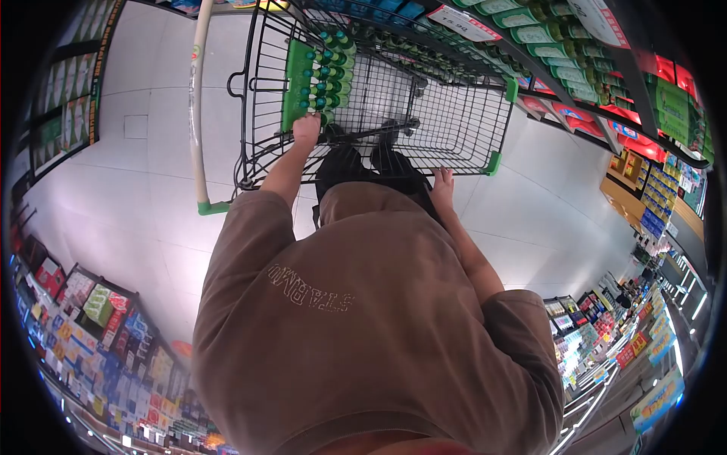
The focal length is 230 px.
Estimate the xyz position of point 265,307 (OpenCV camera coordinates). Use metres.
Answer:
(-0.096, 0.079, 0.199)

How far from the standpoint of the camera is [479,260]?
44.0 centimetres

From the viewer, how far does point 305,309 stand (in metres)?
0.221

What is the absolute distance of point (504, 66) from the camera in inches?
19.53

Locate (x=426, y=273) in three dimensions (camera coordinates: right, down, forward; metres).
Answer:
(0.093, 0.075, 0.347)

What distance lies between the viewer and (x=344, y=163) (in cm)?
116.2

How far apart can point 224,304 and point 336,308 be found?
0.116m

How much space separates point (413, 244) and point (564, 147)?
77.02 inches

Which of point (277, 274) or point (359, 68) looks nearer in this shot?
point (277, 274)

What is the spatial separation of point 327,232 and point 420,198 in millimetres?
318

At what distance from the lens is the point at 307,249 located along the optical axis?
296 mm

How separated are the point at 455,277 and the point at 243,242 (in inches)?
12.77

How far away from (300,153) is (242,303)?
0.373m

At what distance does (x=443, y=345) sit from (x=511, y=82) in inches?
28.78

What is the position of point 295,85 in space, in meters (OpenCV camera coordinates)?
(-0.192, -0.376, 0.530)

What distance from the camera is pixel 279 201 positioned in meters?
0.346

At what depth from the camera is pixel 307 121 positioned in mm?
547

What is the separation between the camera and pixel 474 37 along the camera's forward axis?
345mm

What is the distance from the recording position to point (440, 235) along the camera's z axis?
17.35 inches
